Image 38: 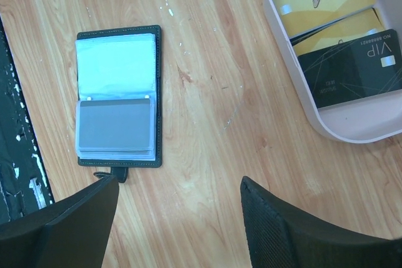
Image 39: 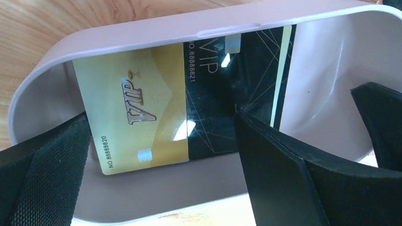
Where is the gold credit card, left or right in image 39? left
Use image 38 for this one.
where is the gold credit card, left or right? right
